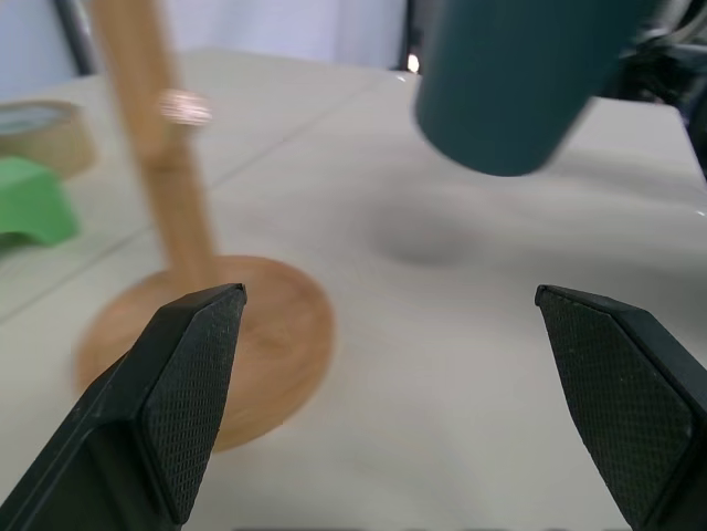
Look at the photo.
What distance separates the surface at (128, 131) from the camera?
14.6 cm
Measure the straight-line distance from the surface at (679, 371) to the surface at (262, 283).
22.2 cm
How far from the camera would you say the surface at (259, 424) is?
19.5 cm
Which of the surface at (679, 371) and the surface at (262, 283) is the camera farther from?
The surface at (262, 283)
